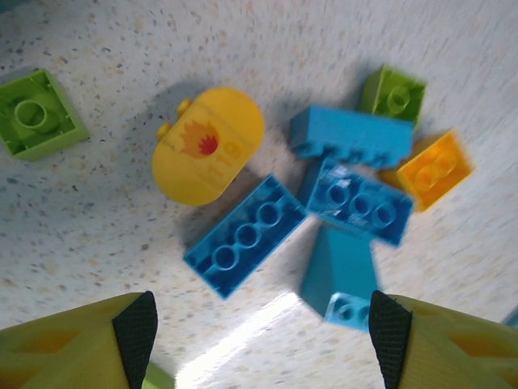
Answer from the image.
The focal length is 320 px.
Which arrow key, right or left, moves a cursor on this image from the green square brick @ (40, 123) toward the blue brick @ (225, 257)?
Right.
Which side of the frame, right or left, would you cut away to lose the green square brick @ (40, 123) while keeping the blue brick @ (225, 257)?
Left.
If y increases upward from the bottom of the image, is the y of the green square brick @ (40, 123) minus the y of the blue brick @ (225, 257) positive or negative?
Positive.
